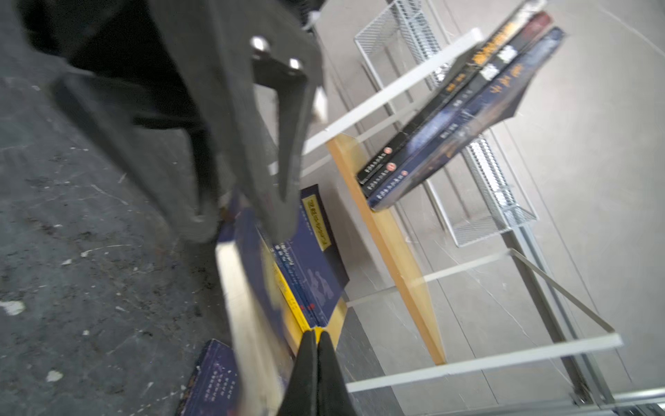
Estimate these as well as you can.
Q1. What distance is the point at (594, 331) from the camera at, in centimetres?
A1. 49 centimetres or so.

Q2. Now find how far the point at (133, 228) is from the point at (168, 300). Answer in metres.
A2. Around 0.08 metres, point to point.

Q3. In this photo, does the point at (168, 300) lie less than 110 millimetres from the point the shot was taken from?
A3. no

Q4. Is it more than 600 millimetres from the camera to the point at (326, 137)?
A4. no

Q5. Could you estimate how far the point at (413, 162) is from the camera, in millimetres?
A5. 240 millimetres from the camera.

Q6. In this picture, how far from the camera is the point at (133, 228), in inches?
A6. It's about 10 inches away.

